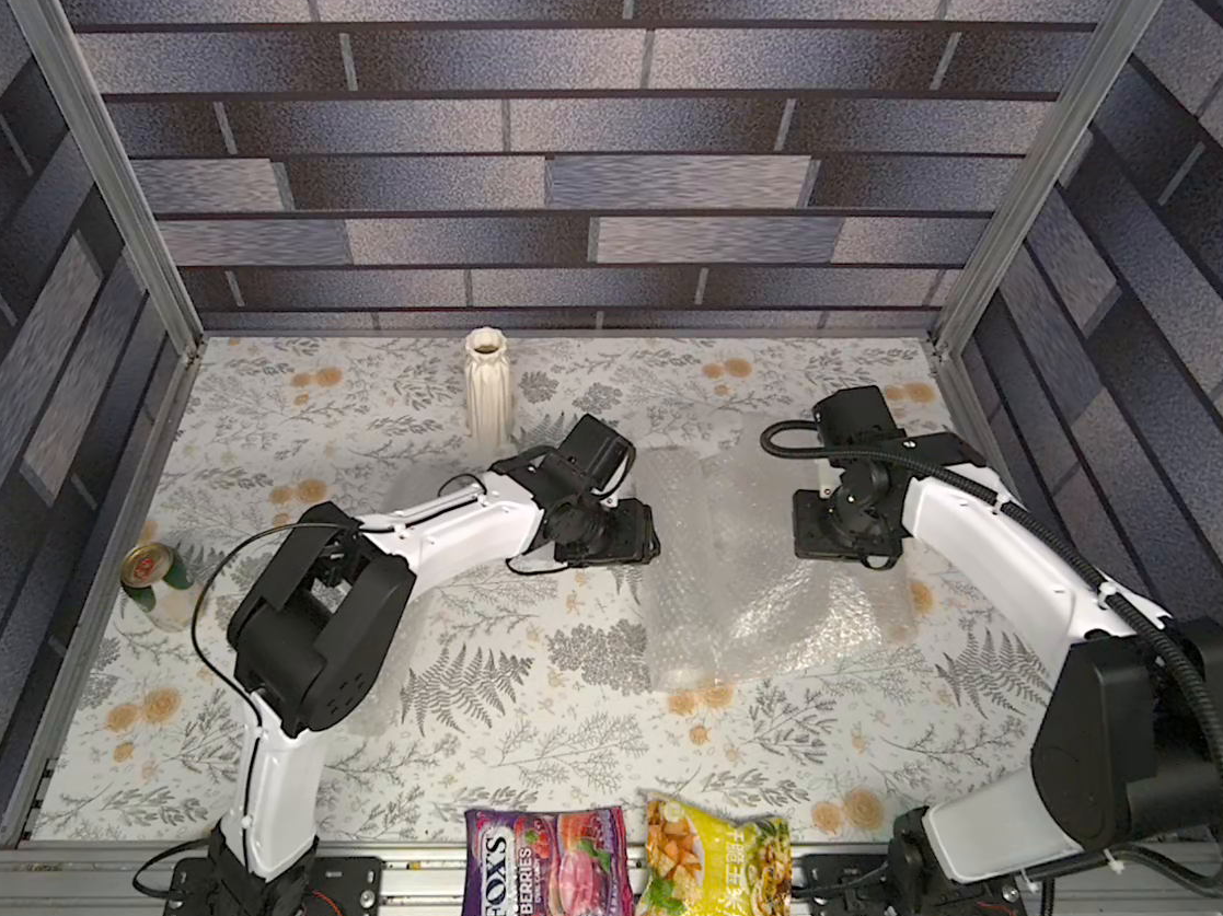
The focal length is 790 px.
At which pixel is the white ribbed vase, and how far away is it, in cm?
(487, 350), 98.0 cm
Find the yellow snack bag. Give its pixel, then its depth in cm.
(708, 878), 73.3 cm
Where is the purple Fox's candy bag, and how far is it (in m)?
(535, 886), 0.738 m
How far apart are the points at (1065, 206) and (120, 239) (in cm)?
125.0
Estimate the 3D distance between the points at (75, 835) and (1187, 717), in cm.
94.0
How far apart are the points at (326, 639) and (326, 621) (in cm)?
2.9
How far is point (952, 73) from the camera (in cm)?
95.9
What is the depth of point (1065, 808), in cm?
47.4
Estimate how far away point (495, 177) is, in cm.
106.9
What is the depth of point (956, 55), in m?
0.941
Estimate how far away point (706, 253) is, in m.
1.168
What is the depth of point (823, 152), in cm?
104.6
